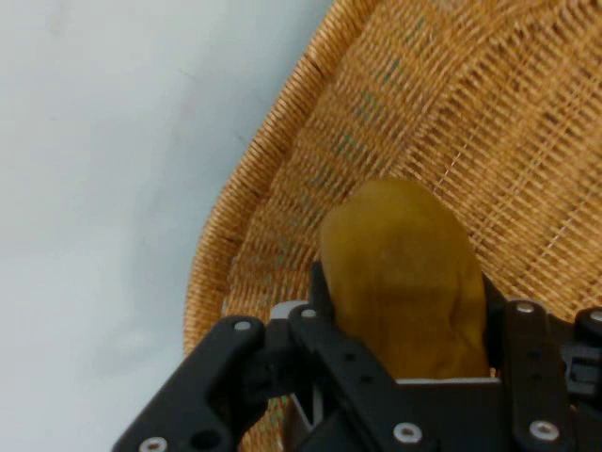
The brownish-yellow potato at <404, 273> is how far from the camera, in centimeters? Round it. Around 15 cm.
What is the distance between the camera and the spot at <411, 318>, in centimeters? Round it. Around 15 cm.
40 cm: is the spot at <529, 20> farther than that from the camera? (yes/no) No.
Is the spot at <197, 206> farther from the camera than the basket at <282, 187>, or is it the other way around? The spot at <197, 206>.
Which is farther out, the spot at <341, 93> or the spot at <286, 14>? The spot at <286, 14>.
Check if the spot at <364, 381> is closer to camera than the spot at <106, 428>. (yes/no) Yes.
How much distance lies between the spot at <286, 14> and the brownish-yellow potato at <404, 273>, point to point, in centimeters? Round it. Around 24 cm.
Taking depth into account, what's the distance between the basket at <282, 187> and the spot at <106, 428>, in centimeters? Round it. Around 21 cm.
